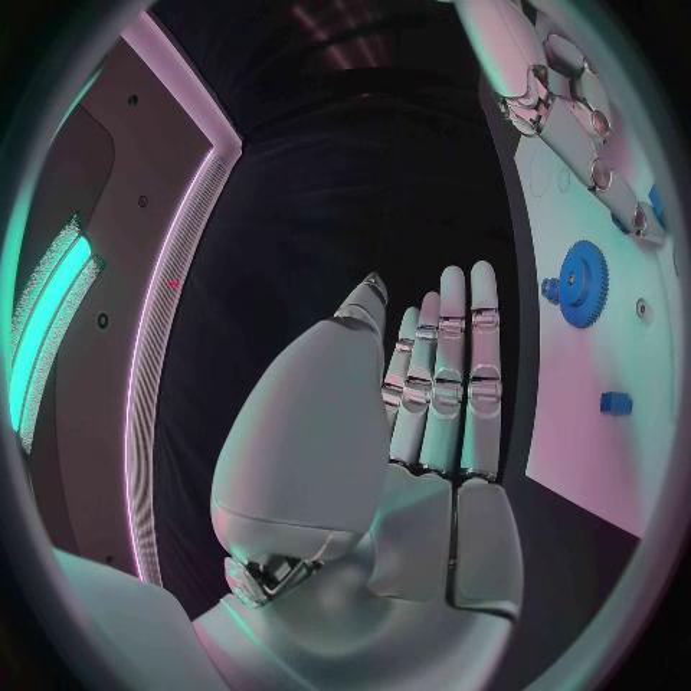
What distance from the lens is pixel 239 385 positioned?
703mm

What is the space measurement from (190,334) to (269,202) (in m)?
0.731

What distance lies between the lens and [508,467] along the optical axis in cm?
17.7

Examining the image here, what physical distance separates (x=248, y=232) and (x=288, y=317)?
55.4cm

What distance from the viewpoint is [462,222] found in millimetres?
574

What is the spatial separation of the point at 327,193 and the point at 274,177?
472 millimetres

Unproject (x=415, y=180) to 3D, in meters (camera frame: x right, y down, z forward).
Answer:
(0.273, -0.543, 0.667)

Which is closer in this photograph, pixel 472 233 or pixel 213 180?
pixel 472 233

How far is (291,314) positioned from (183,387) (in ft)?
2.409

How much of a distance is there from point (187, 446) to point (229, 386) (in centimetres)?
40.0

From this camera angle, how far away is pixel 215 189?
1.164m

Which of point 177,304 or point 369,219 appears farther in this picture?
point 177,304

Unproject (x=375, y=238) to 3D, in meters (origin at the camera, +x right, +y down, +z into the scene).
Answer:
(0.095, -0.310, 0.659)

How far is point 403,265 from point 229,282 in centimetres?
81.2

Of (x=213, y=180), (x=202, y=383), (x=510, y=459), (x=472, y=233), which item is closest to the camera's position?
(x=510, y=459)

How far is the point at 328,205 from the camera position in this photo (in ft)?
2.506

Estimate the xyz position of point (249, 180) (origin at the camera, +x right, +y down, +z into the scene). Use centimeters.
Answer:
(-67.8, -91.5, 106.7)

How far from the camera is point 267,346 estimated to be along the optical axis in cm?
69.8

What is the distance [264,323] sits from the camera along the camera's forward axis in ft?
2.378

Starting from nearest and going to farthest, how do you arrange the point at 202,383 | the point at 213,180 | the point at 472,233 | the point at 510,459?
the point at 510,459 → the point at 472,233 → the point at 202,383 → the point at 213,180

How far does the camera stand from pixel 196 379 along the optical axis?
796mm

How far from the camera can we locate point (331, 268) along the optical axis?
683 mm
